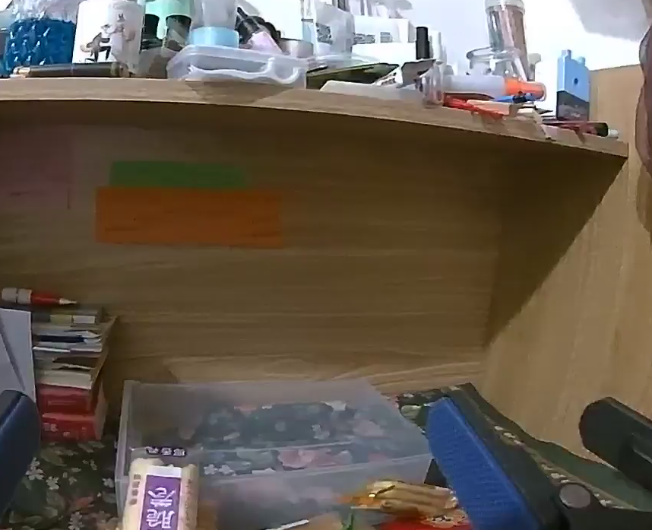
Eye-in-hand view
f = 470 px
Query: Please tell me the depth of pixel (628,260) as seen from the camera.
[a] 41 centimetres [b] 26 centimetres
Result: [a] 41 centimetres
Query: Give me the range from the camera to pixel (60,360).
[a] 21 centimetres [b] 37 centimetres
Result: [b] 37 centimetres
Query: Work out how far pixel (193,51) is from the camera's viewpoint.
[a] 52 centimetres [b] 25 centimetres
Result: [b] 25 centimetres
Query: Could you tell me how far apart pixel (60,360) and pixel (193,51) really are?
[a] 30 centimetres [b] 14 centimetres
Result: [a] 30 centimetres
